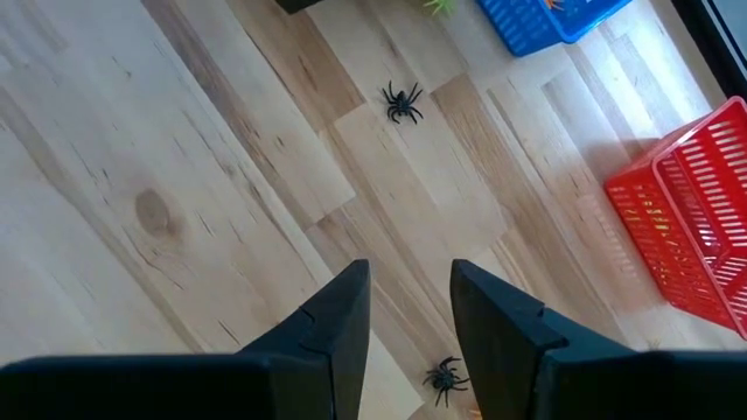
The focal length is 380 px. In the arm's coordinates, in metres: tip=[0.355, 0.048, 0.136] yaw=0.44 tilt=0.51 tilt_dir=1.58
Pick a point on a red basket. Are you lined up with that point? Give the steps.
Red basket: pixel (698, 263)
Spot straight below the gripper: (345, 260)
Offset right in the image ≈ 0.252 m
Offset up in the image ≈ -0.002 m
Image right, in the arm's axes = (cos(yaw), sin(yaw)) = (cos(0.44), sin(0.44)) = (0.905, 0.426)
Image up, in the arm's axes = (-sin(yaw), cos(yaw)) = (-0.426, 0.905)
Move = offset right * image right + offset up * image up = 0.252 * (0.905, 0.426) + (-0.002) * (-0.426, 0.905) = (0.229, 0.106) m
Goal = tip + move = (0.355, 0.048) + (0.229, 0.106) = (0.584, 0.154) m
Length of the move = sqrt(0.229^2 + 0.106^2) = 0.252 m
Lined up (within 0.02 m)? 0.252 >= 0.02, so no
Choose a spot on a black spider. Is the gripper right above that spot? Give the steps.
Black spider: pixel (445, 380)
Spot straight below the gripper: (345, 260)
Offset right in the image ≈ 0.070 m
Offset up in the image ≈ -0.083 m
Image right, in the arm's axes = (cos(yaw), sin(yaw)) = (cos(0.44), sin(0.44)) = (0.905, 0.426)
Image up, in the arm's axes = (-sin(yaw), cos(yaw)) = (-0.426, 0.905)
Move = offset right * image right + offset up * image up = 0.070 * (0.905, 0.426) + (-0.083) * (-0.426, 0.905) = (0.099, -0.045) m
Goal = tip + move = (0.355, 0.048) + (0.099, -0.045) = (0.454, 0.003) m
Length of the move = sqrt(0.099^2 + (-0.045)^2) = 0.109 m
Lined up (within 0.02 m)? 0.109 >= 0.02, so no
